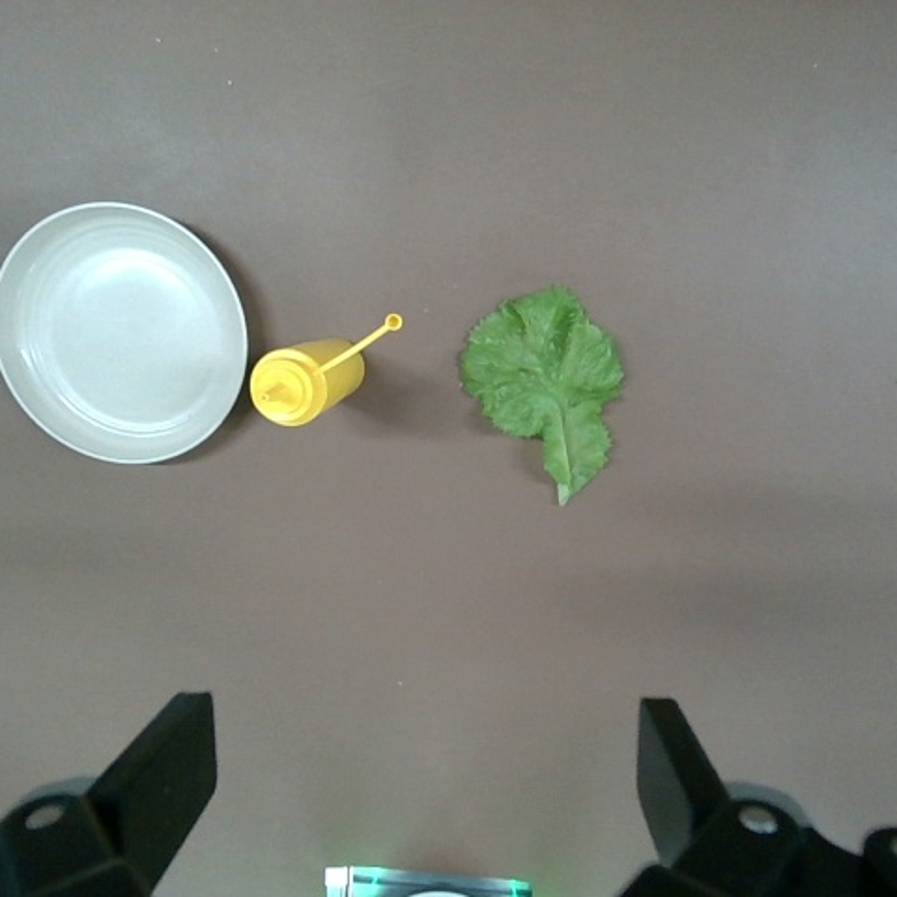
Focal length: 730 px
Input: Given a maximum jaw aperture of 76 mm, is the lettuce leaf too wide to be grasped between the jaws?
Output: Yes.
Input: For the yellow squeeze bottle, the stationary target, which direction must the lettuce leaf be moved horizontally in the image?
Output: Left.
